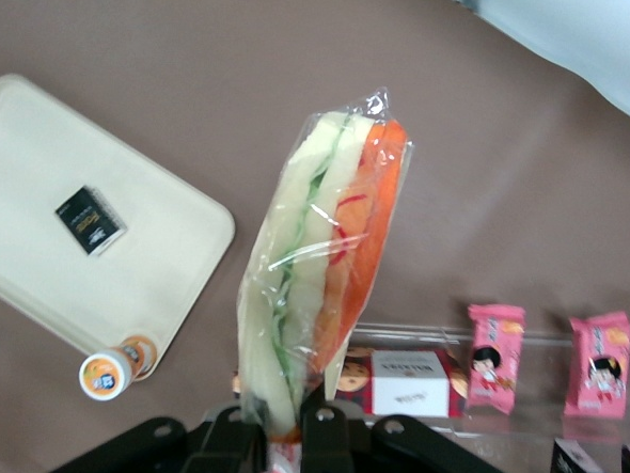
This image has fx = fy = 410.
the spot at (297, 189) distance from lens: 5.9 in
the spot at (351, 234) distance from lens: 5.8 in
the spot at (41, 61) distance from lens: 21.6 in
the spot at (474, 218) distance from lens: 19.9 in
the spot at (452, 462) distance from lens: 3.4 in
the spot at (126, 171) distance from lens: 21.3 in
